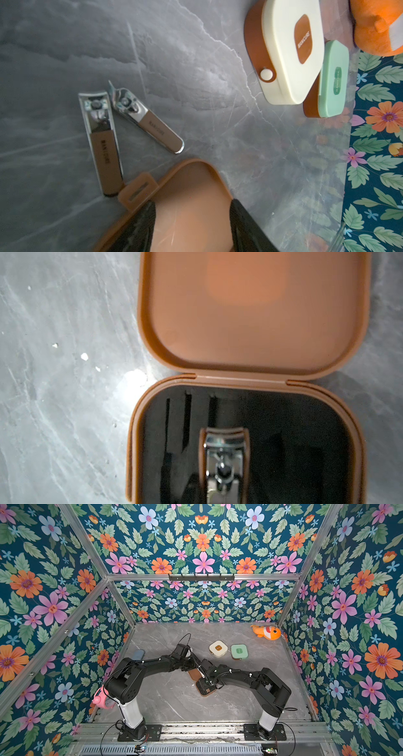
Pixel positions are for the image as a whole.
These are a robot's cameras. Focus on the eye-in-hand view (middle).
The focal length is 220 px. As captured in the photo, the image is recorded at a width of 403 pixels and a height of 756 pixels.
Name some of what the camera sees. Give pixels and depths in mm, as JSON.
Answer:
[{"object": "nail clipper", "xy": [224, 491], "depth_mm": 75}]

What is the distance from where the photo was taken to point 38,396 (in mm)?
148

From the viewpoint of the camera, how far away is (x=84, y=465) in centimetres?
14.7

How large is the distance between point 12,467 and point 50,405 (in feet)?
0.18

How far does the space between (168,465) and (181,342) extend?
60 mm

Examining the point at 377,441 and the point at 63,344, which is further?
the point at 63,344

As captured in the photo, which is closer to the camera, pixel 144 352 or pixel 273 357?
pixel 273 357

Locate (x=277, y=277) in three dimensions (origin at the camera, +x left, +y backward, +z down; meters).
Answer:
(-0.037, -0.101, -0.045)

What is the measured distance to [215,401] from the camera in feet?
0.36

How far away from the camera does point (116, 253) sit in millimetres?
123

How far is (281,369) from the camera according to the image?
10.4 cm

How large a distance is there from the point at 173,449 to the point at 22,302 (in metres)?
0.13

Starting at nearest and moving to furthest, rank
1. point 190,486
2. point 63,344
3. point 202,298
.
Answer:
point 190,486 → point 202,298 → point 63,344

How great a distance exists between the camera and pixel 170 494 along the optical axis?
0.388ft

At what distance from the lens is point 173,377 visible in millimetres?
114

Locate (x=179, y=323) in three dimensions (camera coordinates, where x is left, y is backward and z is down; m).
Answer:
(0.011, -0.116, -0.028)

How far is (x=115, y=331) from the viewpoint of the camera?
0.13m

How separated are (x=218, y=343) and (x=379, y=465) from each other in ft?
0.32
